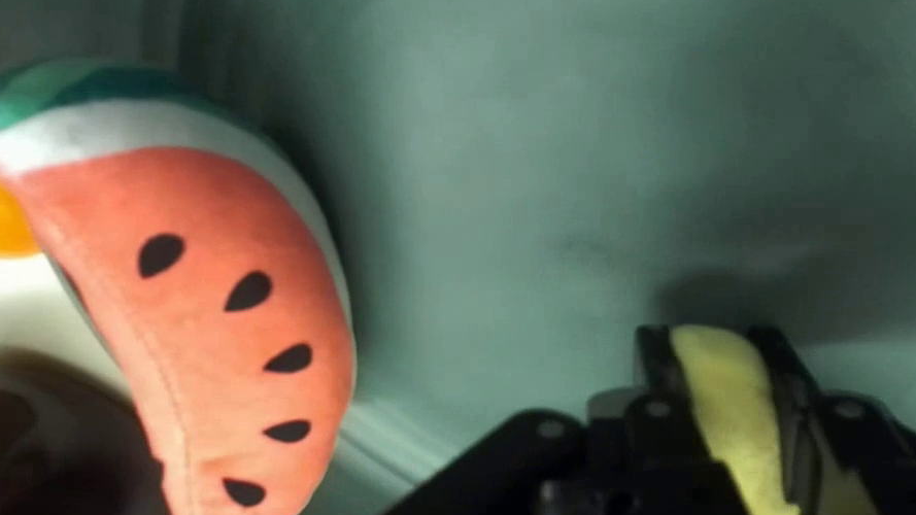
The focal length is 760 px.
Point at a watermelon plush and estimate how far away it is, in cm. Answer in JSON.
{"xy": [169, 203], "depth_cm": 15.0}
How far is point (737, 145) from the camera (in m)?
0.155
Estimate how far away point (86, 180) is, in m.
0.141
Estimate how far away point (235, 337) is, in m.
0.167
